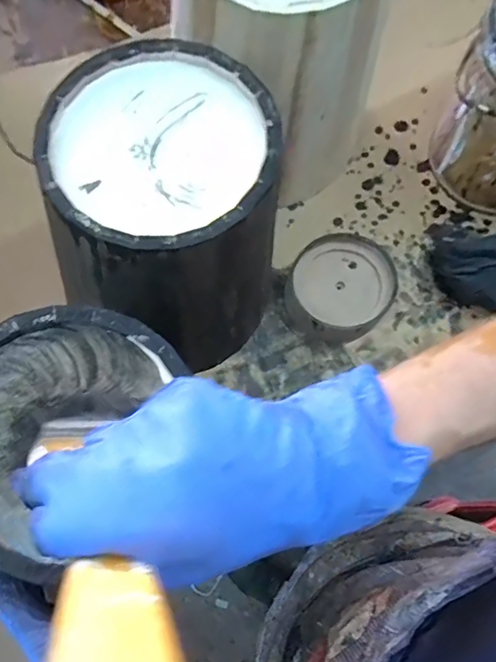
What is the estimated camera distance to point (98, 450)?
0.511ft

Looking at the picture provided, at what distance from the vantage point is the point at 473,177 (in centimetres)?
61.6

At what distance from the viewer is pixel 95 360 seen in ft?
1.05

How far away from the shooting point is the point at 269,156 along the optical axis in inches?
15.40

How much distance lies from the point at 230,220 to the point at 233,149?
61 mm

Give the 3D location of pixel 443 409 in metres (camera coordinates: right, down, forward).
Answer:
(0.079, 0.036, 0.216)

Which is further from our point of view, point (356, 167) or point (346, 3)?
point (356, 167)

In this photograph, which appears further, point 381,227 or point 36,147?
point 381,227

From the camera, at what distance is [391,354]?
561 millimetres

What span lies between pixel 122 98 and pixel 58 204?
10.6 centimetres

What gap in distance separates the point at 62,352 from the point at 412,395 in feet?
0.72

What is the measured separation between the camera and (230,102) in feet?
1.34

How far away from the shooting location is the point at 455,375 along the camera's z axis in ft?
0.75

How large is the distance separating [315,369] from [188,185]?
0.24 metres

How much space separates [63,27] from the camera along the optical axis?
676 mm

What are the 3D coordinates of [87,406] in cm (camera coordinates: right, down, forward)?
(-10.2, 4.9, 29.2)

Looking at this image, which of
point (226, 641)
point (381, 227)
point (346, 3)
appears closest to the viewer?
point (346, 3)

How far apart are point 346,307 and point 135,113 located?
0.28m

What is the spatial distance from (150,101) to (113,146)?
0.05 metres

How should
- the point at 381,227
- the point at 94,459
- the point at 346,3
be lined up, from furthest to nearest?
the point at 381,227
the point at 346,3
the point at 94,459

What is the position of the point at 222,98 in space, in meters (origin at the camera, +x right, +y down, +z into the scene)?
(-0.025, -0.167, 0.412)

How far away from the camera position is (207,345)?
0.48m
